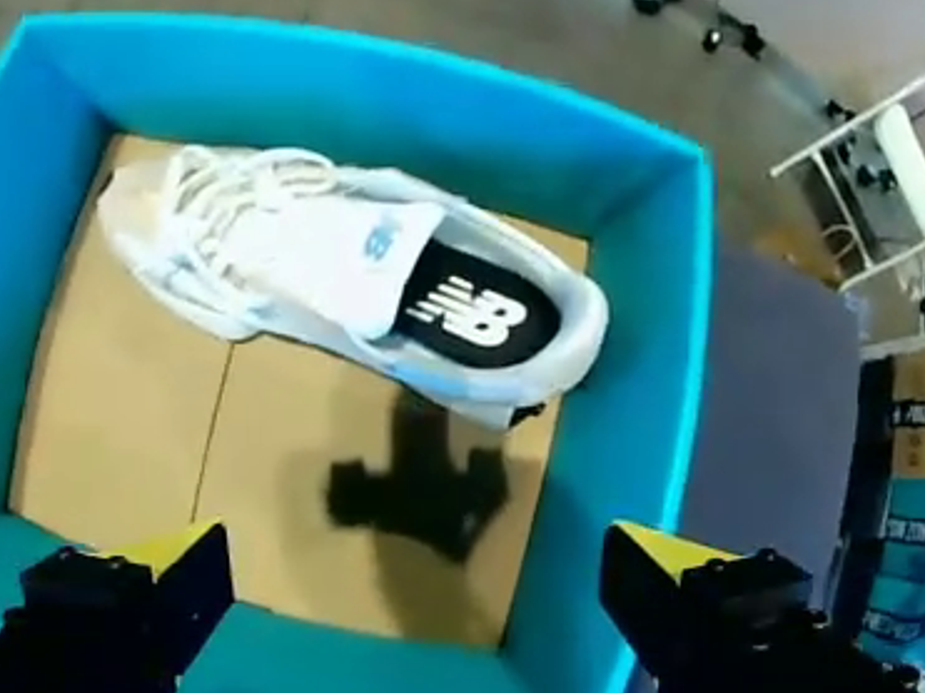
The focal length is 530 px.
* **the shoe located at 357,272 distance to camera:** 0.209 m
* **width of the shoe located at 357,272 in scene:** 0.082 m
